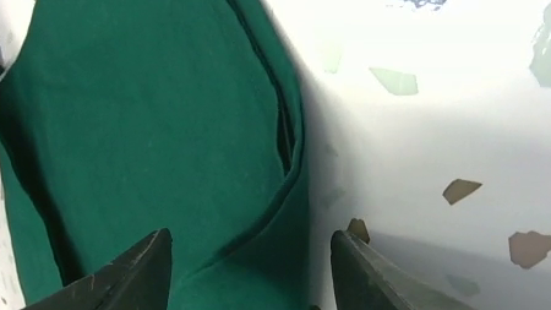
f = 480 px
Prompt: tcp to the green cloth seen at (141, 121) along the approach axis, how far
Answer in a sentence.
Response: Moving straight along its axis, the tool tip reaches the level of the green cloth seen at (141, 121) after 78 mm.

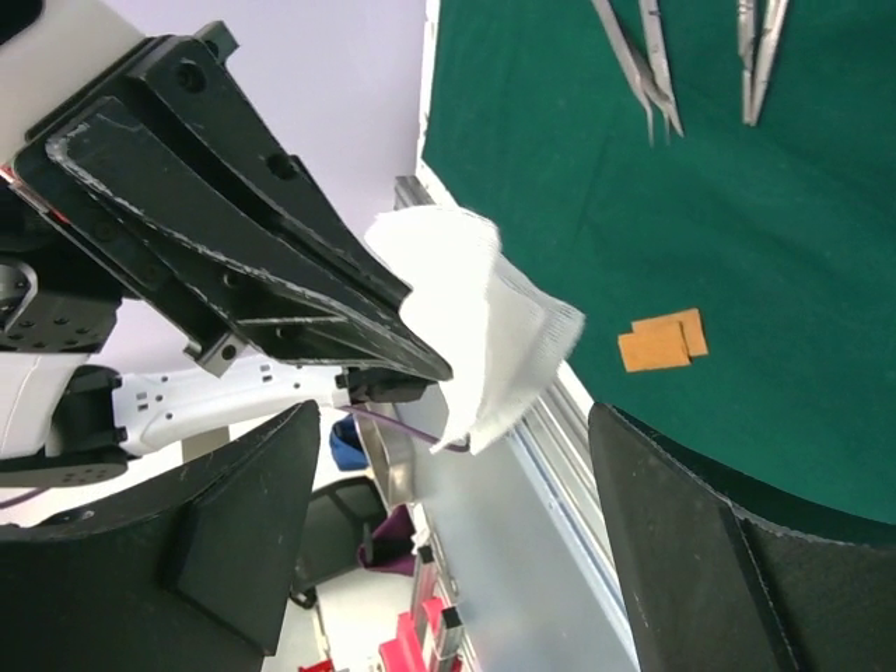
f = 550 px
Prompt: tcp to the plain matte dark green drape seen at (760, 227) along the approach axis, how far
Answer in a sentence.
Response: Moving straight along its axis, the tool tip reaches the level of the plain matte dark green drape seen at (760, 227) after 120 mm.

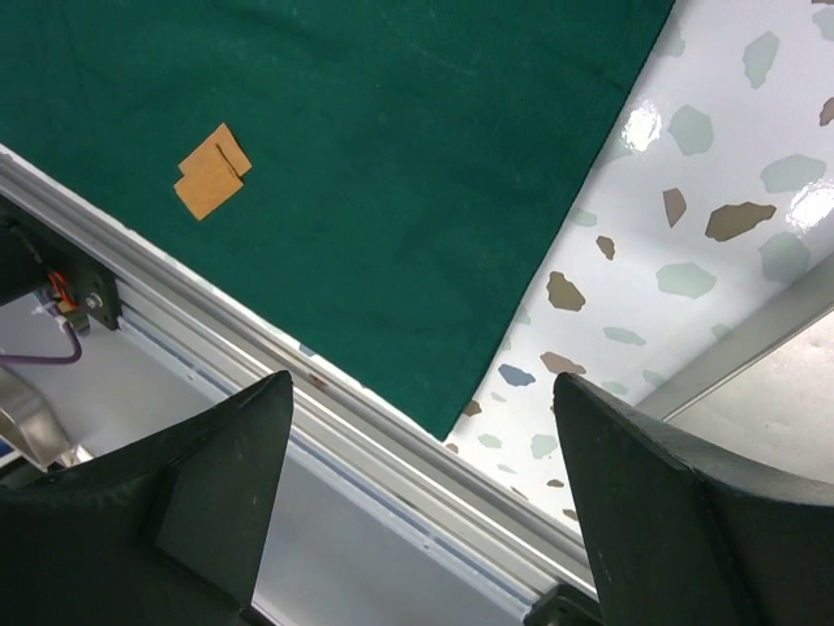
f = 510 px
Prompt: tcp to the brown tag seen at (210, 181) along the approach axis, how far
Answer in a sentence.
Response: Moving straight along its axis, the tool tip reaches the level of the brown tag seen at (210, 181) after 163 mm.

